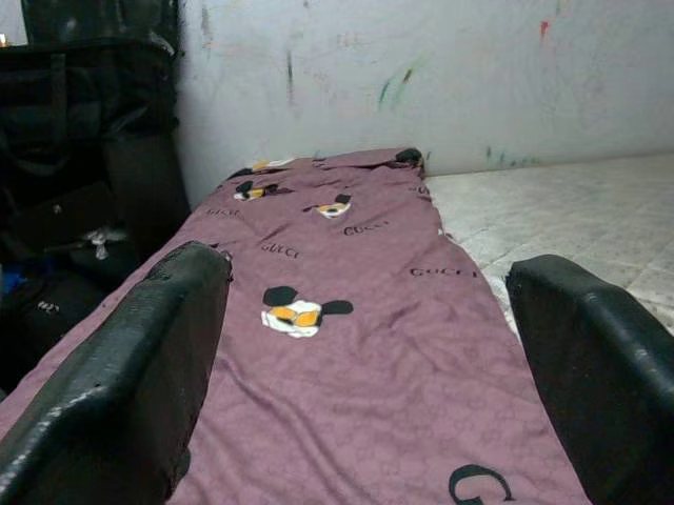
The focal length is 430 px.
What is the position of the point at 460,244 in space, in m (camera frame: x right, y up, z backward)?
(0.236, 0.009, -0.816)

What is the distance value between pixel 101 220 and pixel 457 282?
89.1 centimetres

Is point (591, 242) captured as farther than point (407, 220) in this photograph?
No

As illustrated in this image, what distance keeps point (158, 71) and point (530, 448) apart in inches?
44.60

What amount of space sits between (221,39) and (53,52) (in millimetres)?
469

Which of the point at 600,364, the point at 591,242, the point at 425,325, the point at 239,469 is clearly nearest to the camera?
the point at 600,364

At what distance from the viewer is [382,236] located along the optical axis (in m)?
0.827

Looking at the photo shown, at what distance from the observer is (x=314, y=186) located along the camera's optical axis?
1183 millimetres

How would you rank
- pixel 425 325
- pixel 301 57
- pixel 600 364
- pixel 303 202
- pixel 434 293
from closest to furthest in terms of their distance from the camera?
pixel 600 364 → pixel 425 325 → pixel 434 293 → pixel 303 202 → pixel 301 57

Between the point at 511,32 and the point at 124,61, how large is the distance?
39.83 inches

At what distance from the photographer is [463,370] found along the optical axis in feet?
1.470

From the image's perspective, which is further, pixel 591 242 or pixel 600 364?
pixel 591 242

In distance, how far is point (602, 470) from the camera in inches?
2.78

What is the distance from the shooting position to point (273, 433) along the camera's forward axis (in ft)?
1.318

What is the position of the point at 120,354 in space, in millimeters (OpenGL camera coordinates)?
(-30, -15, -60)

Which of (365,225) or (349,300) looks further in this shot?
(365,225)

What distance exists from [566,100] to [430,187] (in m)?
0.486

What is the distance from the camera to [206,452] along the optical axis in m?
0.391

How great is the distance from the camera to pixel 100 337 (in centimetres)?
6.2

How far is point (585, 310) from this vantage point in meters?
0.074

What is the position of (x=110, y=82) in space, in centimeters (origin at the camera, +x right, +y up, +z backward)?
(-49.9, 36.9, -95.3)

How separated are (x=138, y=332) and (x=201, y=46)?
4.562ft

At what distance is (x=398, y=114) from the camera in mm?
1298
